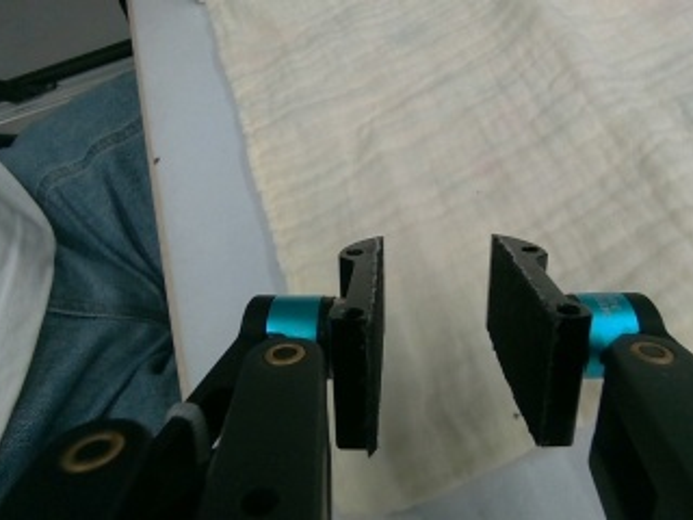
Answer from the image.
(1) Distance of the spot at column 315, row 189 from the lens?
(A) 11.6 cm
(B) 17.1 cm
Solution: (B)
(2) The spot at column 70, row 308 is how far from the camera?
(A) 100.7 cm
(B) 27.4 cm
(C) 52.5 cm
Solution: (B)
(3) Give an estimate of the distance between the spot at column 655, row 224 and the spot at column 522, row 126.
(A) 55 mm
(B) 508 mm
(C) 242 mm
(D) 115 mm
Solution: (A)
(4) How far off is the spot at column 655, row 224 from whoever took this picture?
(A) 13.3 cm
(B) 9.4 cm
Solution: (A)
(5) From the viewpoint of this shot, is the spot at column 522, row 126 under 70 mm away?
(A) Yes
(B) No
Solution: (B)
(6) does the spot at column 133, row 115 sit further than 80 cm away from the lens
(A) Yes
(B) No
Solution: (B)
